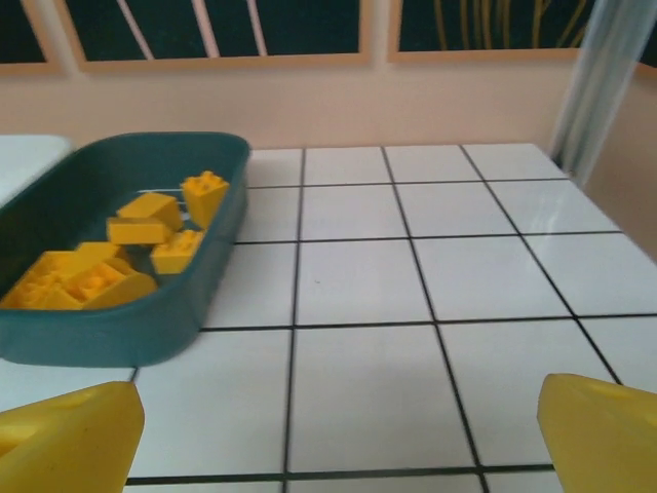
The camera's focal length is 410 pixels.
1. Q: how far are the fingertips from the teal bin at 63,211?
about 34.6cm
2. Does the yellow brick at 203,190 lie left or right of the jaws?
left
3. Please estimate how far the yellow brick at 203,190 lies ahead of the gripper tips along its pointing axis.
about 27.2cm
